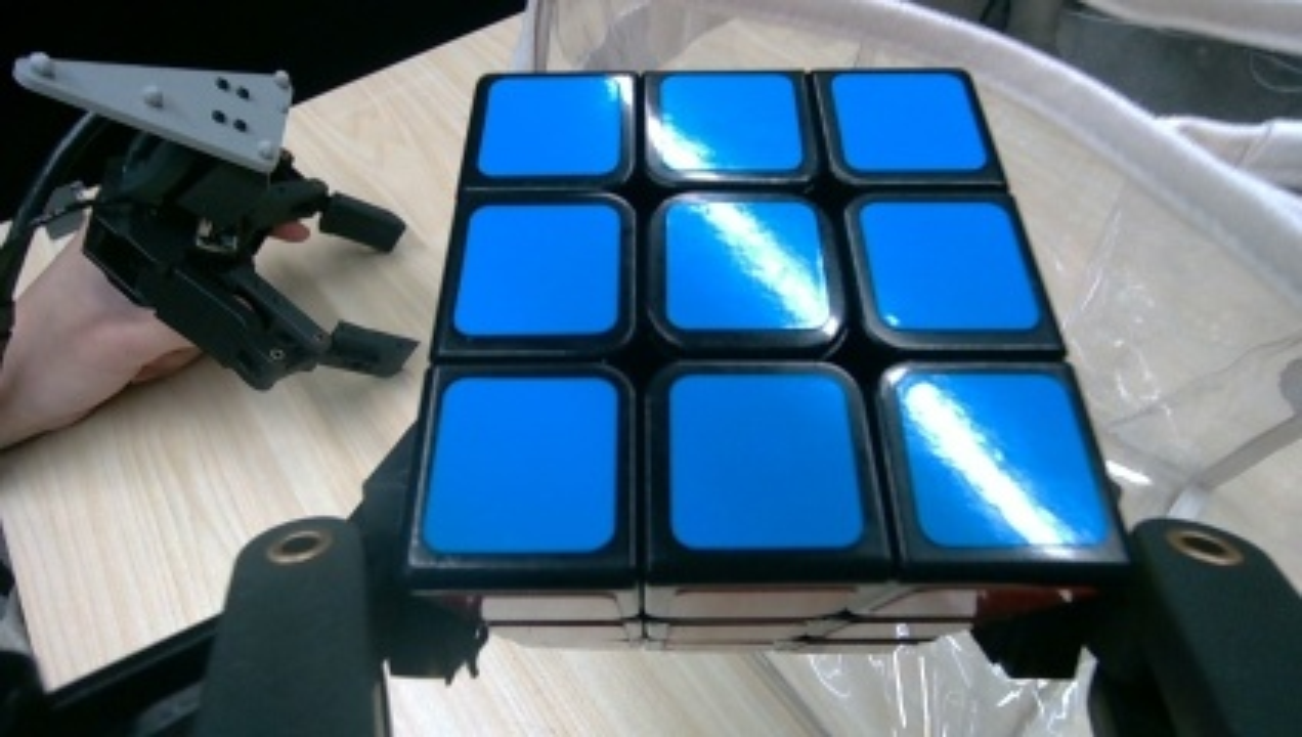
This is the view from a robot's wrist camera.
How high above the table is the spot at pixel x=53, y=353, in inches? Approx. 2.1 in
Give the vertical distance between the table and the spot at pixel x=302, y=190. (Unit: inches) Approx. 2.0 in
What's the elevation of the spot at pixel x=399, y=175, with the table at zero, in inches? Approx. 0.0 in
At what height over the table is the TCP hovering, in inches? Approx. 7.0 in
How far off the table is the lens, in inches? Approx. 10.8 in
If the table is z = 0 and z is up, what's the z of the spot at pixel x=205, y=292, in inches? Approx. 3.2 in
